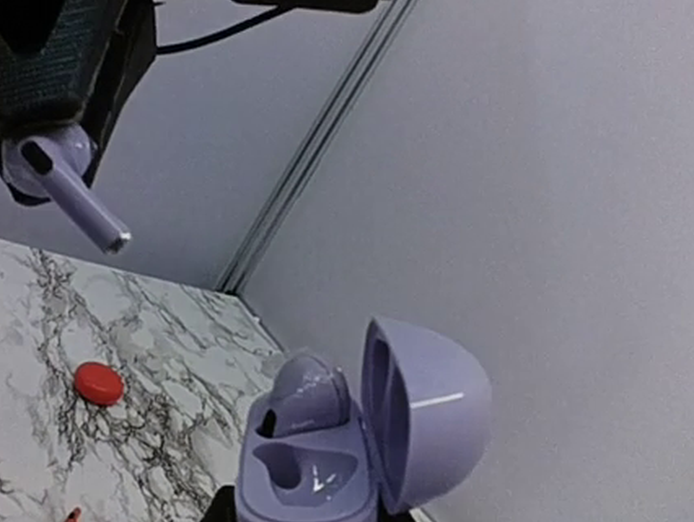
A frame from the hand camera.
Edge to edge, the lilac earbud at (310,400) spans 0.013 meters.
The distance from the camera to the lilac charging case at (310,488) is 0.073 meters.
